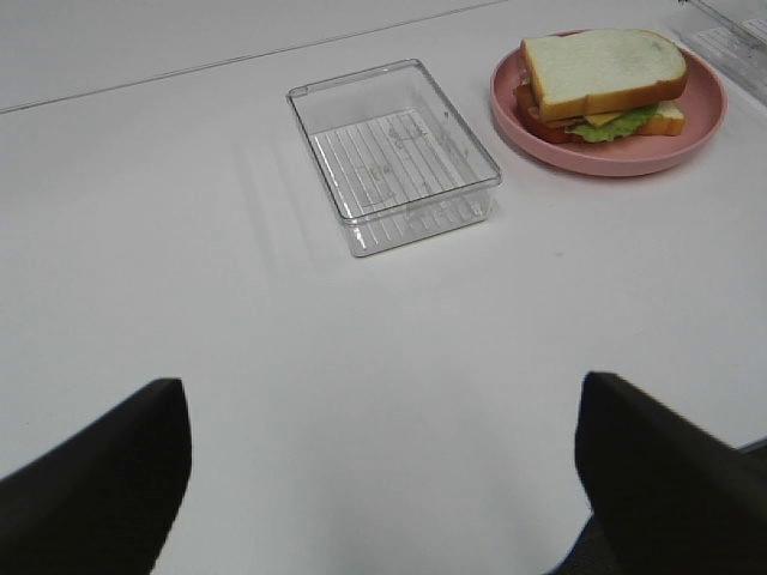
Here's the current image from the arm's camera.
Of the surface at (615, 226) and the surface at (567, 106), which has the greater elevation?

The surface at (567, 106).

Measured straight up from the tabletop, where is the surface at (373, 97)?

0.022 m.

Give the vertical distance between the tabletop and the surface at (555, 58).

0.060 m.

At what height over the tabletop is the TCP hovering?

0.245 m.

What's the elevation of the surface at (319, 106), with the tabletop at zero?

0.026 m.

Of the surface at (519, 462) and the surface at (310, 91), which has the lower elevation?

The surface at (519, 462).

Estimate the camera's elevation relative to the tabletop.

0.356 m.

